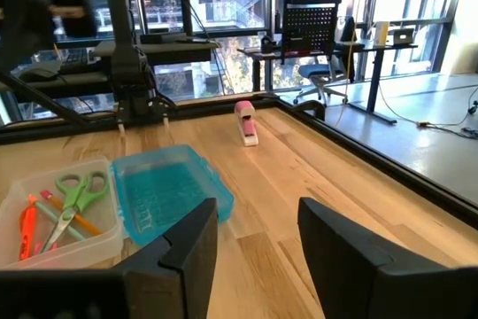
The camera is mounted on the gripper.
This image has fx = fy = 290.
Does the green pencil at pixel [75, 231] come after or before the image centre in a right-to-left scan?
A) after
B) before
A) after
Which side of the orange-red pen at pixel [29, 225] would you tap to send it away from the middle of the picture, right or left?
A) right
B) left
A) right
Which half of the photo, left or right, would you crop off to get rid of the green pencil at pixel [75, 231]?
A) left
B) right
A) left
